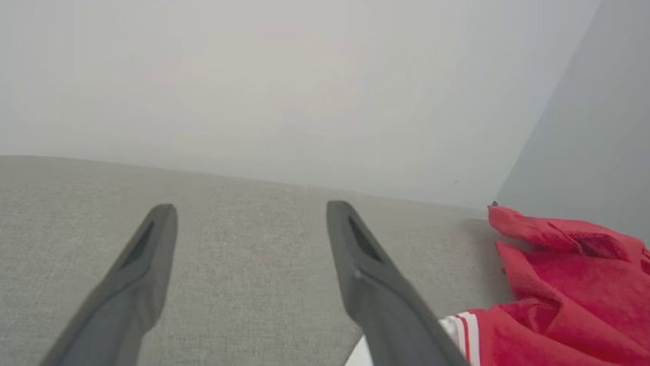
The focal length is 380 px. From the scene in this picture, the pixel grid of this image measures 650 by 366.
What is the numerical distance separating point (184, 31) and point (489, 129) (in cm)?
56.0

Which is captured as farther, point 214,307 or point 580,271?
point 580,271

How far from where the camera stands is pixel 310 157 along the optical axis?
683 millimetres

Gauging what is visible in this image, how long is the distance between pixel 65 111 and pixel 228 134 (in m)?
0.262

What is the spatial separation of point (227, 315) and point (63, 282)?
0.118 m

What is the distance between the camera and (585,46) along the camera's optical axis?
69.4 cm

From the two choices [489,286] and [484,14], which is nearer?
[489,286]

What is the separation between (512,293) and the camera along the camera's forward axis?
13.44 inches

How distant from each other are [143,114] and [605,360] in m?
0.589

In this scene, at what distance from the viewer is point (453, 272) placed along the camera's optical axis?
351 mm

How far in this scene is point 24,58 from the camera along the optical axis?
0.473 metres

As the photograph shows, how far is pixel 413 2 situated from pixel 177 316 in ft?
1.769

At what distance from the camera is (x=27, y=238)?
0.271 metres

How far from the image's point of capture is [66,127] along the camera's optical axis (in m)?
0.543

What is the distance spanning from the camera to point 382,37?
595 millimetres

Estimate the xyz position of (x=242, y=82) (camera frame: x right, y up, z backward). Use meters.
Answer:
(-0.128, 0.158, -0.578)

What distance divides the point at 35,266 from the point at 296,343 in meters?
0.196

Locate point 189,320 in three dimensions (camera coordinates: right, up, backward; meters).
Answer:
(-0.089, -0.091, -0.246)

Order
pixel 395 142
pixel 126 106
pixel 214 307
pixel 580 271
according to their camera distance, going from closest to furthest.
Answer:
pixel 214 307
pixel 580 271
pixel 126 106
pixel 395 142

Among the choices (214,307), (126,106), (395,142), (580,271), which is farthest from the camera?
(395,142)

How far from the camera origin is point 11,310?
0.218m

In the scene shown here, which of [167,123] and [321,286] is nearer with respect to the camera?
[321,286]

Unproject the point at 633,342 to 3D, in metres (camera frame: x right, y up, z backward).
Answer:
(0.190, -0.099, -0.270)
